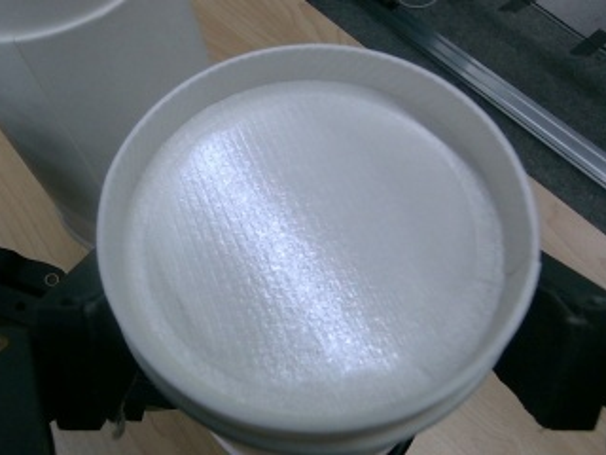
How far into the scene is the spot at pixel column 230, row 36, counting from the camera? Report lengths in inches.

The spot at pixel column 230, row 36 is at a depth of 16in.

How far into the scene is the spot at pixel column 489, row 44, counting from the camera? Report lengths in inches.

The spot at pixel column 489, row 44 is at a depth of 51in.

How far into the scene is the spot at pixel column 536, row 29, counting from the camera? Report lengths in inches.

The spot at pixel column 536, row 29 is at a depth of 52in.

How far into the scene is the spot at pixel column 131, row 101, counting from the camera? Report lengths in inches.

The spot at pixel column 131, row 101 is at a depth of 4in.

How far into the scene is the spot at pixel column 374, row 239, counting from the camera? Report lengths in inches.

The spot at pixel column 374, row 239 is at a depth of 3in.

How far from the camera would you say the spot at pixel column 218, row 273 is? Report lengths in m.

The spot at pixel column 218, row 273 appears at a camera distance of 0.06m.

